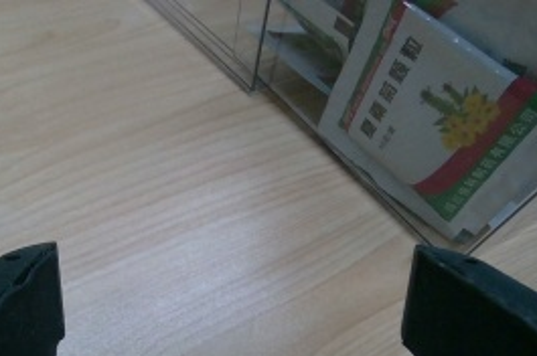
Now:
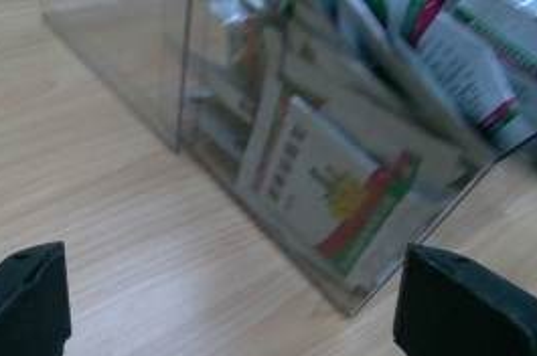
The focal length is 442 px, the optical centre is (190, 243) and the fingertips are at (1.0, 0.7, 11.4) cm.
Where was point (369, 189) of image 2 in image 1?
[502, 106]
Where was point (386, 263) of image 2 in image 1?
[505, 203]
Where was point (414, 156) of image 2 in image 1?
out of view
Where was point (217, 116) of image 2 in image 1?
[300, 51]
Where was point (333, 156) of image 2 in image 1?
[455, 71]
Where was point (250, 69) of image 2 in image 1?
out of view
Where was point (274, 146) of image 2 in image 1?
[375, 69]
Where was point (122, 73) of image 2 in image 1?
[191, 14]
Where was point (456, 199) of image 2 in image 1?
out of view
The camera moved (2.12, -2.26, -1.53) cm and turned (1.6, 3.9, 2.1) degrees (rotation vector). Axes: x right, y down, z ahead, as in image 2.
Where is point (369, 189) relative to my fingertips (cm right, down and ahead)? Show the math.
In image 1: (502, 106)
Lens distortion: small
Without the rotation = (502, 106) rotated by (-1.6, -3.9, -2.1) degrees = (452, 115)
Disparity in x = 452 - 369 = 83 px
Pixels from centre = 452 - 190 = 262 px
Depth = (focal length * move right - pixels from centre * move ahead) / disparity = (442 * 2.12 - 262 * (-1.53)) / 83 = (937.04 - (-400.86)) / 83 = 1337.9 / 83 = 16.1 cm
Right of the camera = (x - centre x) * depth / focal length = (369 - 190) * 16.1 / 442 = 6.5 cm
Down from the camera = (y - centre y) * depth / focal length = (189 - 243) * 16.1 / 442 = -2.0 cm
From the fingertips = (right, down, depth) - fingertips = (6.5, -2.0, 16.1) - (1.0, 0.7, 11.4) = (5.5, -2.7, 4.7) cm
Between the fingers? no
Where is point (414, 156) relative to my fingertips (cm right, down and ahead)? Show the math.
In image 1: out of view, so can't triangulate
Estimated depth ~ 13.9 cm
Right of the camera = (x - centre x) * depth / focal length = (414 - 190) * 13.9 / 442 = 7.0 cm
Down from the camera = (y - centre y) * depth / focal length = (156 - 243) * 13.9 / 442 = -2.7 cm
From the fingertips = (right, down, depth) - fingertips = (7.0, -2.7, 13.9) - (1.0, 0.7, 11.4) = (6.0, -3.4, 2.5) cm
Between the fingers? no
